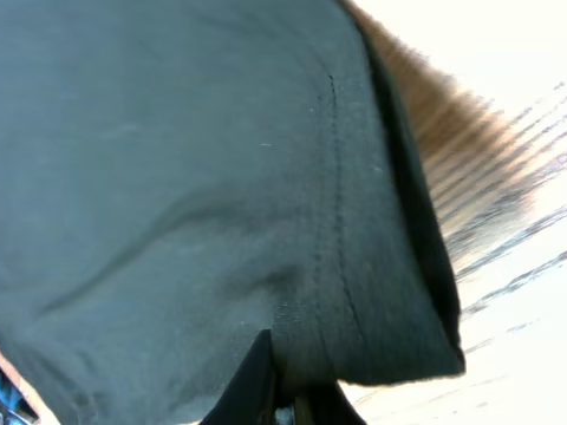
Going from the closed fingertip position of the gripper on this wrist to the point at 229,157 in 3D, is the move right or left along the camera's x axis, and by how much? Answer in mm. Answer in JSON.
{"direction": "left", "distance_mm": 20}

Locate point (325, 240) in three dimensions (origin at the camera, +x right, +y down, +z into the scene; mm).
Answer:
(15, 10, 134)

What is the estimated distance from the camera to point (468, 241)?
10.7 cm

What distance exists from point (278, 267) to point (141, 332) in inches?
5.99

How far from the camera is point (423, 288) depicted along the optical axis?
0.119 meters

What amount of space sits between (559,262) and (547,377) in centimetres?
4.0

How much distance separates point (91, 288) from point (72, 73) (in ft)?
0.520

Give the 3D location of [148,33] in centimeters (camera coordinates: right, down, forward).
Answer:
(-4.7, -6.2, 13.3)

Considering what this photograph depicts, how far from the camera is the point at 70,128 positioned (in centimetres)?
18.9

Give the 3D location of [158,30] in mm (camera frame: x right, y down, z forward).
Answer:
(-42, -62, 129)

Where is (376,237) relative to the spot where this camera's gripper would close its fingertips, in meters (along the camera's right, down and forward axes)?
(0.029, -0.026, 0.026)

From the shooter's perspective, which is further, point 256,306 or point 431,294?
point 256,306

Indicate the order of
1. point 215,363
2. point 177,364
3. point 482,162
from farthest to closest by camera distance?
point 177,364 > point 215,363 > point 482,162

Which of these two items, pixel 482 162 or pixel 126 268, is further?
pixel 126 268

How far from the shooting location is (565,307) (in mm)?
101

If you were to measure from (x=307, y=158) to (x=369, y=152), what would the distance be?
0.071 ft

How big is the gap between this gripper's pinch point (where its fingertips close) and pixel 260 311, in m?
0.078

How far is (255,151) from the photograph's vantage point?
0.437ft

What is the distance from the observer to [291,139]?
123 mm

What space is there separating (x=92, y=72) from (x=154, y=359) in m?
0.193

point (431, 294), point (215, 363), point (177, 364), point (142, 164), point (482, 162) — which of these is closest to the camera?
point (482, 162)

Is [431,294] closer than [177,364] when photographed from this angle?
Yes

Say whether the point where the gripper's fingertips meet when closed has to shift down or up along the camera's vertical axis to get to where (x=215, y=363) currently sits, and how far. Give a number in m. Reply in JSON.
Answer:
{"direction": "down", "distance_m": 0.051}

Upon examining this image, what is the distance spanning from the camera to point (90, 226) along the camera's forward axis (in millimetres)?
226

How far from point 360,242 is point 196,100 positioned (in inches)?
2.98

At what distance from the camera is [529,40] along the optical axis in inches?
3.12

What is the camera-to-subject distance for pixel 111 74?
6.05 inches
